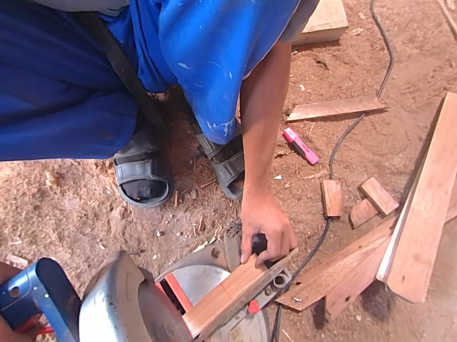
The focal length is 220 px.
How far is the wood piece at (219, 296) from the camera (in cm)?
37.5
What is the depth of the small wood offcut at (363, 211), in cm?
46.5
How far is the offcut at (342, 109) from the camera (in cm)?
54.1
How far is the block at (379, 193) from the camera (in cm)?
47.3
